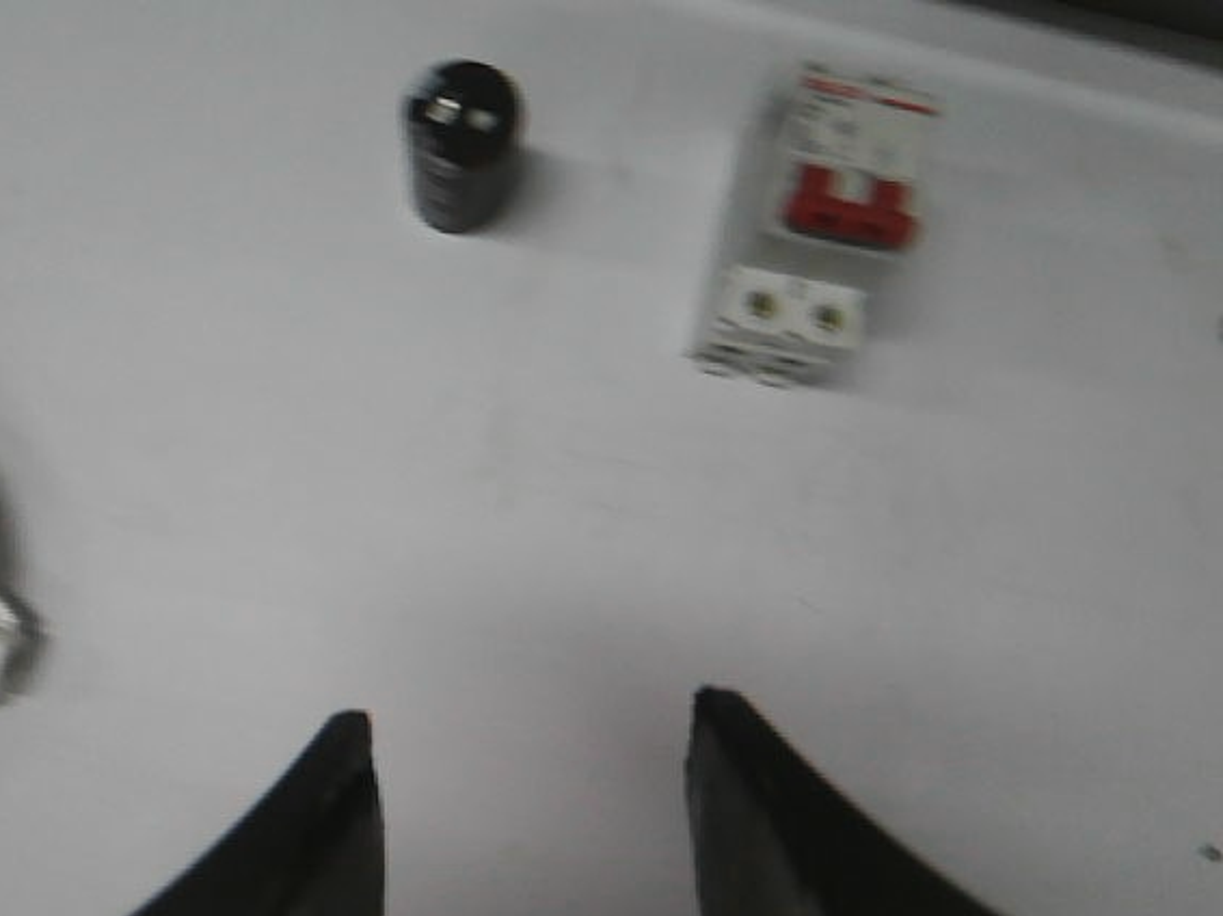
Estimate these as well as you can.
Can you estimate how long the dark cylinder is, in mm? -> 46 mm
Jaw opening for the dark cylinder, in mm? -> 29 mm
Find the distance between the white breaker @ 822,210 and the camera. Measure in mm. -> 251 mm
